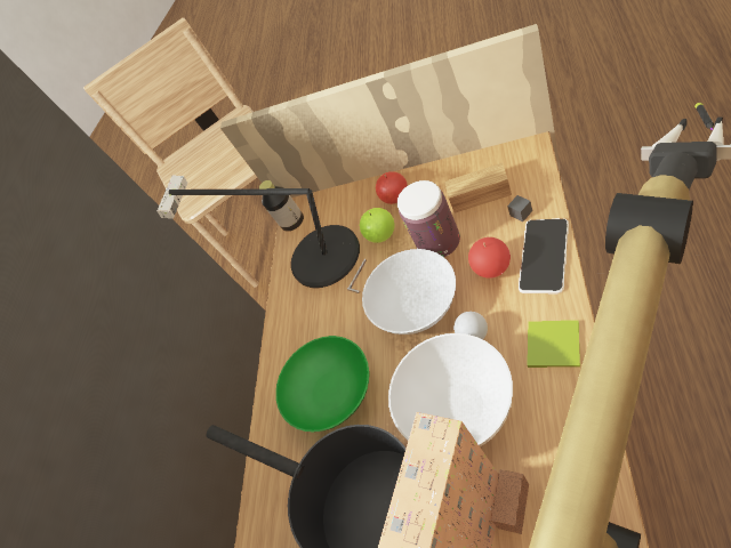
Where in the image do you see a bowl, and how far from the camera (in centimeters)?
(409,291), 111.8 centimeters

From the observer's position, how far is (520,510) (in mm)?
805

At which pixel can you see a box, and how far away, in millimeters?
[509,501], 796 millimeters

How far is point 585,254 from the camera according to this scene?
1.927 meters

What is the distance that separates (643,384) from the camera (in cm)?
163.5

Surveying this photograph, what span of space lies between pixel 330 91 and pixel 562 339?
0.642m

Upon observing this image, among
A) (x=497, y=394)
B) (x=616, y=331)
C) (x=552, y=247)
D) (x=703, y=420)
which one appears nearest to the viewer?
(x=616, y=331)

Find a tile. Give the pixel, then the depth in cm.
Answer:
[553,344], 95.0 cm

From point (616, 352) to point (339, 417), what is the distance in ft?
1.989

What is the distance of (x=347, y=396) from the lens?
3.421ft

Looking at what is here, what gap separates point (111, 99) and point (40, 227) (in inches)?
44.49

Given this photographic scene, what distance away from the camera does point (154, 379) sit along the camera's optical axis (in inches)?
52.04

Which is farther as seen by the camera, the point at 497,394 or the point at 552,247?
the point at 552,247

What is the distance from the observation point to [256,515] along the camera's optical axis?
0.988 meters

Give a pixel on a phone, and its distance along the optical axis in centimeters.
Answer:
[544, 256], 104.5 centimeters

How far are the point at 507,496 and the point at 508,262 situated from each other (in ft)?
1.337

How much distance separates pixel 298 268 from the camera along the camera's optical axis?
48.74 inches

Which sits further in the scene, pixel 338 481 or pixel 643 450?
pixel 643 450

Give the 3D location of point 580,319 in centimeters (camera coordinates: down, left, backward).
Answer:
(7.5, -35.8, -96.4)

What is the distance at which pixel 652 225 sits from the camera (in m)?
0.572

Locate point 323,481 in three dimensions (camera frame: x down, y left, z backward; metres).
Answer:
(0.333, 0.067, -0.942)
